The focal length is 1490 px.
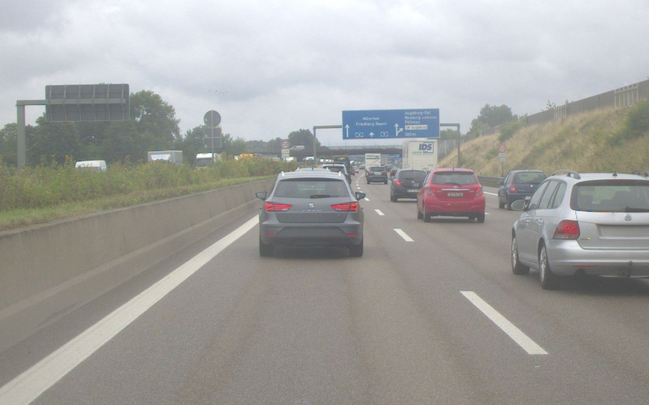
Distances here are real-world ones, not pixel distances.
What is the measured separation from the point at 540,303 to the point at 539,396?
21.9 feet

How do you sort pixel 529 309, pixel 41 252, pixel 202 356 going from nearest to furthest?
pixel 202 356 < pixel 41 252 < pixel 529 309

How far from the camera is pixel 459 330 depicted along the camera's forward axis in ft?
44.8

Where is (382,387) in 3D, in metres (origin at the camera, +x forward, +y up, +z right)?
(10.30, -1.27, 0.40)

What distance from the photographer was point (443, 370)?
443 inches

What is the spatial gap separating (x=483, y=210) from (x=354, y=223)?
16615 millimetres

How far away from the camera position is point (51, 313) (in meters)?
13.4

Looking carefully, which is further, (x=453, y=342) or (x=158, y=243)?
(x=158, y=243)

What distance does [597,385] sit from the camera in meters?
10.6

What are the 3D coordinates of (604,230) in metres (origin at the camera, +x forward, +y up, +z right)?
(16.50, -0.31, 3.11)

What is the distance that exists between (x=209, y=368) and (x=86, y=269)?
5.01 metres

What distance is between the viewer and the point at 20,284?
1263cm

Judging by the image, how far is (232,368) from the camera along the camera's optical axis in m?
11.1

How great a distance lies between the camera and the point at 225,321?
573 inches

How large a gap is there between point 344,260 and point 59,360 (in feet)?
40.3

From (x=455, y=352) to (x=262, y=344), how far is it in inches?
63.7

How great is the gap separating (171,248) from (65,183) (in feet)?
12.1

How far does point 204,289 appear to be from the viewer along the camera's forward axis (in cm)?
1817

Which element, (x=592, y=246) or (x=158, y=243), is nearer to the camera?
(x=592, y=246)

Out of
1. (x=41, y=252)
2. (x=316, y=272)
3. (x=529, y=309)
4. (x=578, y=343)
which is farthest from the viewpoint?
(x=316, y=272)

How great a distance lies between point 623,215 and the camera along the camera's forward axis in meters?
16.2

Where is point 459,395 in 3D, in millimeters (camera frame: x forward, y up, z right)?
(9853, -1269, 895)
